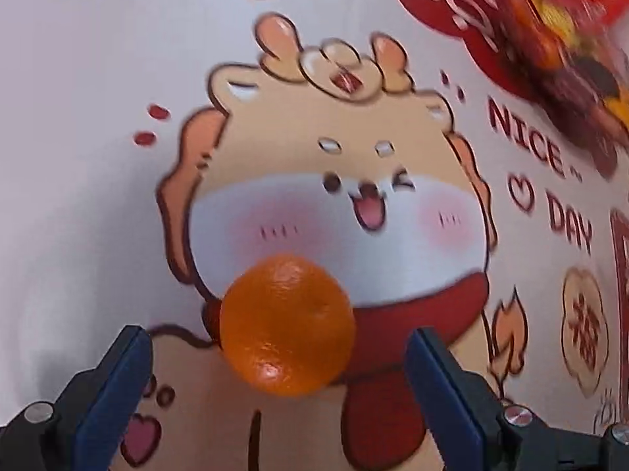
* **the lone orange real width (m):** 0.043
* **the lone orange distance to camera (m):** 0.119
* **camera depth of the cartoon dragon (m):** 0.178
